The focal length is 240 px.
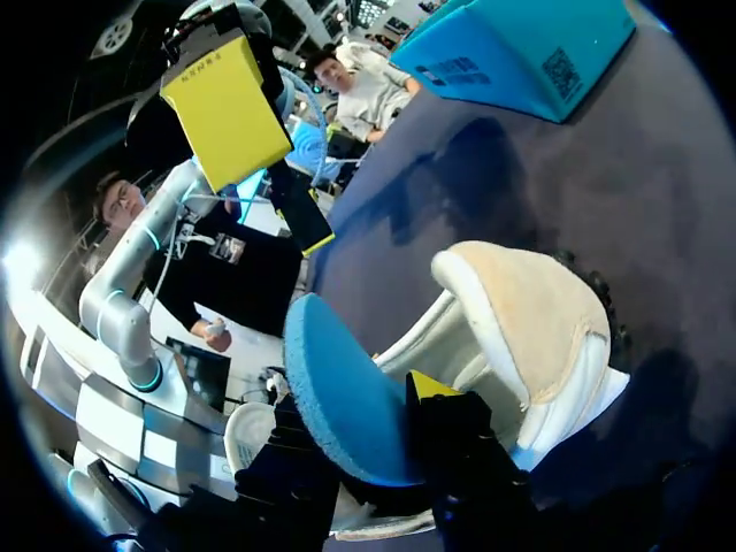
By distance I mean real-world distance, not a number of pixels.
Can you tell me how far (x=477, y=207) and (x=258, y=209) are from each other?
14.785ft

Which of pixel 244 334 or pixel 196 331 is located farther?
pixel 244 334

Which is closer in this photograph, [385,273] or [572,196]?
[572,196]

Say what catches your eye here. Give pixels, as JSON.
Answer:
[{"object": "blue insole", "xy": [339, 397]}]

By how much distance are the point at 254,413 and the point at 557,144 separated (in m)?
0.297

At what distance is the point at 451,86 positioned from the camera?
11.23 inches

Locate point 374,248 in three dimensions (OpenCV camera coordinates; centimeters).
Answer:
(-1.7, -5.7, 40.3)

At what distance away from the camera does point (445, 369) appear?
0.422ft

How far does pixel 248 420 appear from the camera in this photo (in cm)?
8.5

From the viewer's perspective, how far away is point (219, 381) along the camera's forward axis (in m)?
1.972

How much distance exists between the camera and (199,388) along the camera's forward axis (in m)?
1.802

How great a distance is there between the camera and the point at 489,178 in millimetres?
223

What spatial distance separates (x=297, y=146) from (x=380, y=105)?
6.414 ft

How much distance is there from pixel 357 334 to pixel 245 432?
0.897ft

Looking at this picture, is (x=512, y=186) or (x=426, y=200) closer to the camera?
(x=512, y=186)

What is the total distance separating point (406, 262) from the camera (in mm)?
306

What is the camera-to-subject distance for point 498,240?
0.193 m

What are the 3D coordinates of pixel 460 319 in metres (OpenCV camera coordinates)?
(0.037, 0.018, 0.112)
